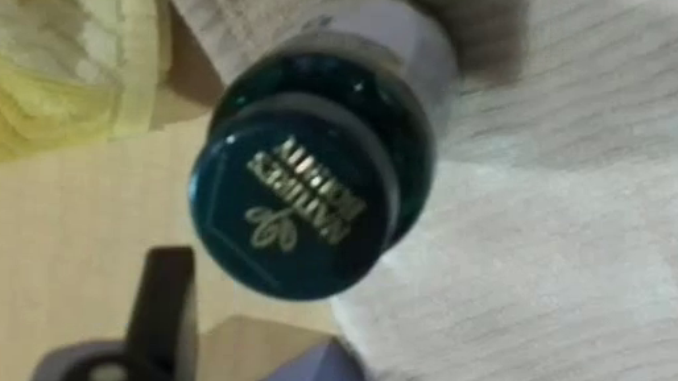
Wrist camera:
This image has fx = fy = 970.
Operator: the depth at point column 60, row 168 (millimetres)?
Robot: approximately 320 mm
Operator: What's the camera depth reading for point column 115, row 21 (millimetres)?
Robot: approximately 278 mm
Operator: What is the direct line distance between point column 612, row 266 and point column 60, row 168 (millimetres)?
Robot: approximately 179 mm
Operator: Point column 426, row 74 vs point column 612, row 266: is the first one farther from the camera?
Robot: no
